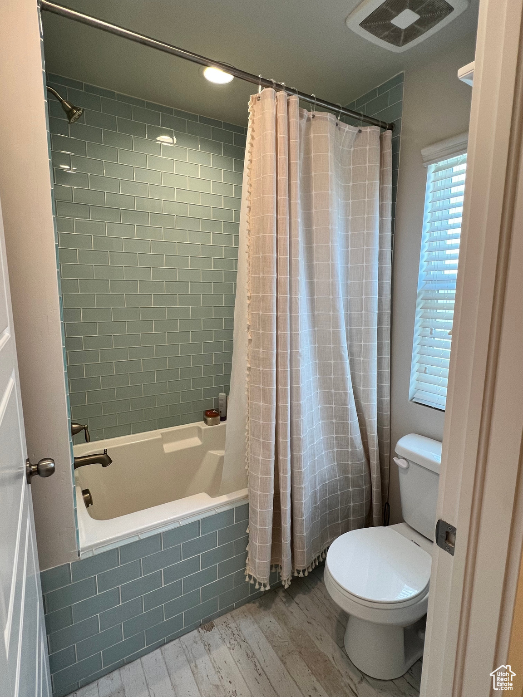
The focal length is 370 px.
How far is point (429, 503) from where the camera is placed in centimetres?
163

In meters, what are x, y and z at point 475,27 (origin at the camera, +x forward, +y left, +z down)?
(1.49, -0.86, -1.28)

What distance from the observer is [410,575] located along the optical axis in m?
1.42

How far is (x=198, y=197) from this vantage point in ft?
7.56

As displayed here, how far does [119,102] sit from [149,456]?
200 centimetres

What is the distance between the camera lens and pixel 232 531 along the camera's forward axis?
1.68m

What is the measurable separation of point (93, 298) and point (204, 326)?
68 centimetres

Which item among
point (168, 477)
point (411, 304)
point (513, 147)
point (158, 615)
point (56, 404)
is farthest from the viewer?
point (168, 477)

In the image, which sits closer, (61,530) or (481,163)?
(481,163)

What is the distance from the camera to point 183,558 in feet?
5.12

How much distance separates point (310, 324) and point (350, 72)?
4.14 feet

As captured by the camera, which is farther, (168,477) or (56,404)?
(168,477)

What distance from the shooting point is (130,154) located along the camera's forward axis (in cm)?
207

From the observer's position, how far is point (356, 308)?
1.86m

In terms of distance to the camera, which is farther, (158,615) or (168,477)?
(168,477)

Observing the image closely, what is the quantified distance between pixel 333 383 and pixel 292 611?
3.57 ft

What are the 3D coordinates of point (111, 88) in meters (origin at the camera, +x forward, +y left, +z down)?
(1.96, 0.79, -1.36)

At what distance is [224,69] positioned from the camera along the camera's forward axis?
1438mm

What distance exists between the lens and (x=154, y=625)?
1543mm

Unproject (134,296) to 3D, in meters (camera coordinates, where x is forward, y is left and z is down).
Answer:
(2.19, 0.74, -0.31)

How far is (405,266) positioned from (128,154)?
161 cm

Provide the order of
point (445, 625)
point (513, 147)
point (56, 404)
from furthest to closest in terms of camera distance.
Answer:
1. point (56, 404)
2. point (445, 625)
3. point (513, 147)

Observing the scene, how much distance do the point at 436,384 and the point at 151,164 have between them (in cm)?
194
